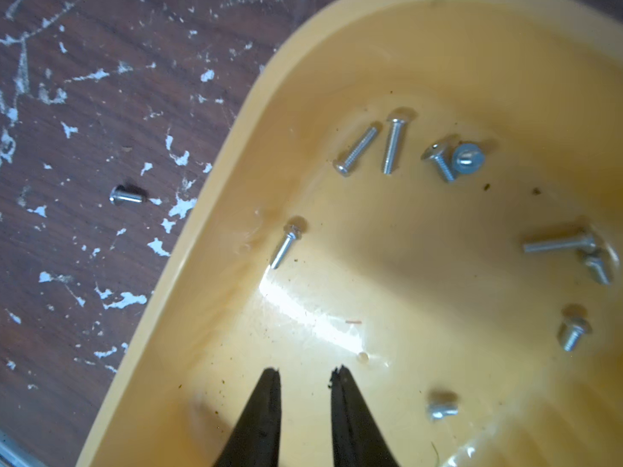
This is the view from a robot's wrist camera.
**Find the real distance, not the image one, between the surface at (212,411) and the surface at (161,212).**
Approximately 0.116 m.

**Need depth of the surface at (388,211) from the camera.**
The depth is 0.134 m.

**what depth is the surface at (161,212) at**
Depth: 0.159 m.

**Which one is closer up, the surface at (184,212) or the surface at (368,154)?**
Should be the surface at (368,154).

